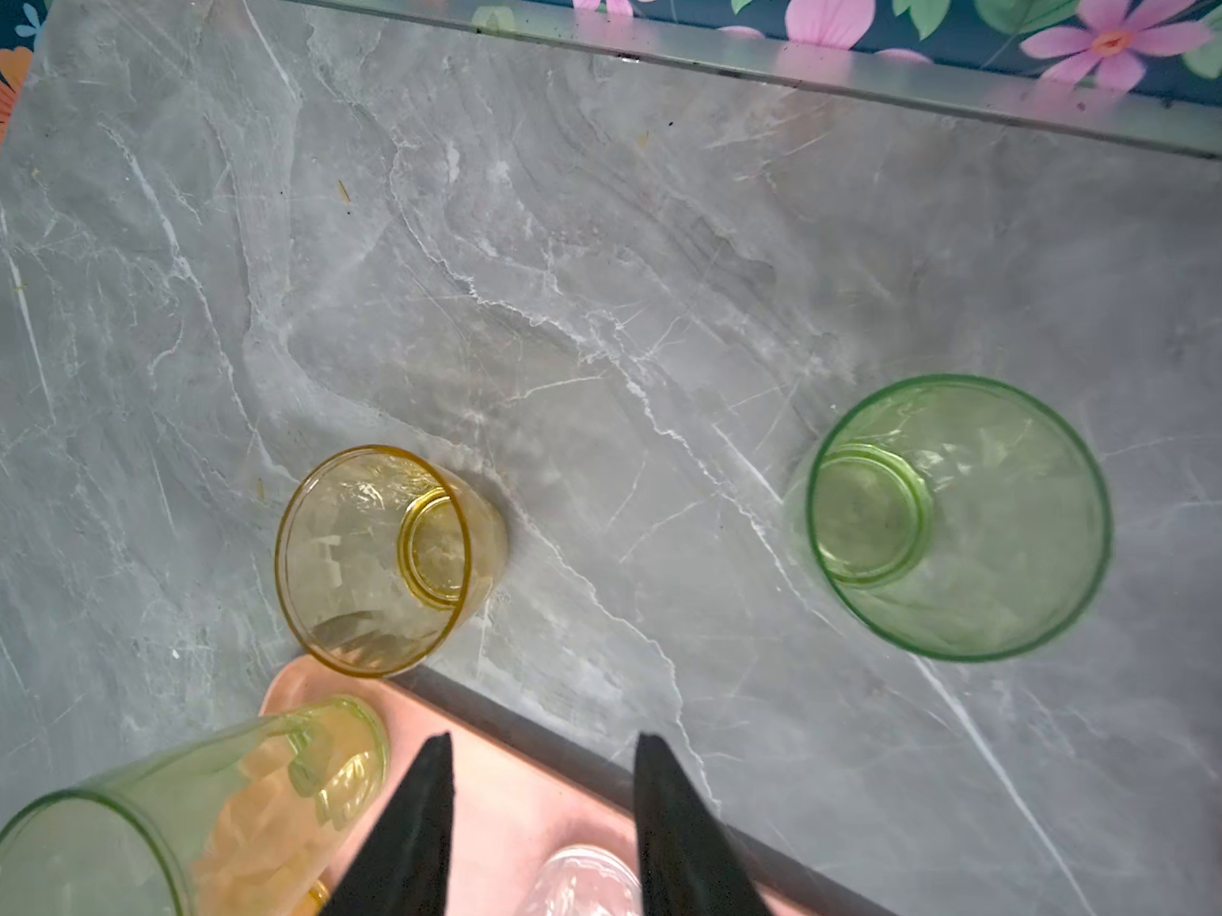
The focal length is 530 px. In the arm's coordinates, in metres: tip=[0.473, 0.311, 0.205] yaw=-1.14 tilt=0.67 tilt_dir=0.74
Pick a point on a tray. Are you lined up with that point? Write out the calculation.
Tray: pixel (521, 813)
Spot straight below the gripper: (614, 624)
Error right in the picture ≈ -0.049 m
Error up in the picture ≈ -0.088 m
Picture right, in the arm's axes = (cos(yaw), sin(yaw)) = (cos(-1.14), sin(-1.14)) = (0.418, -0.909)
Picture up, in the arm's axes = (-sin(yaw), cos(yaw)) = (0.909, 0.418)
Move = error right × picture right + error up × picture up = -0.049 × (0.418, -0.909) + (-0.088) × (0.909, 0.418) = (-0.100, 0.008) m
Target = tip + move = (0.473, 0.311) + (-0.100, 0.008) = (0.373, 0.319) m
Length of the move = √((-0.100)² + 0.008²) = 0.100 m
Lined up (within 0.02 m)? 0.100 ≥ 0.02, so no
